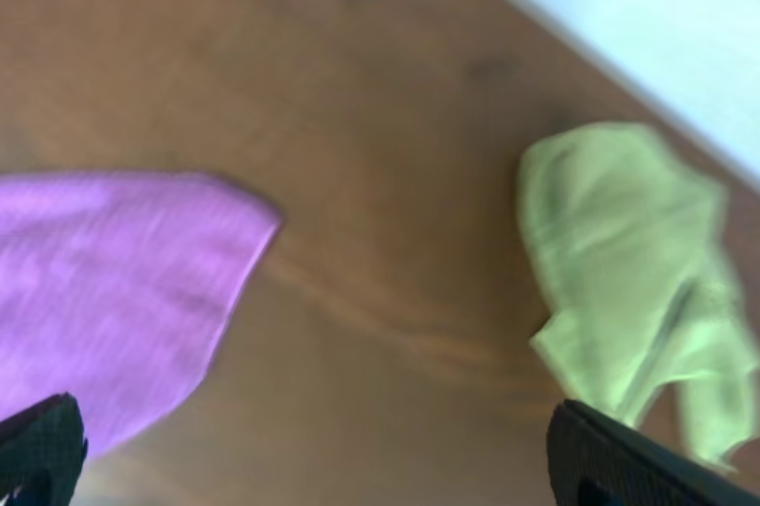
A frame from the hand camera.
can u tell if the purple cloth at 40,285 is left or right of gripper
a: right b: left
Answer: b
Say whether the green cloth at 620,211 is left of the gripper.
a: No b: Yes
Answer: a
Tell me the distance from the camera to the green cloth at 620,211.
a: 87 centimetres b: 41 centimetres
Answer: b
Work out how far the purple cloth at 40,285 is from the camera's viewpoint.
a: 66 centimetres b: 33 centimetres c: 132 centimetres d: 17 centimetres
Answer: b
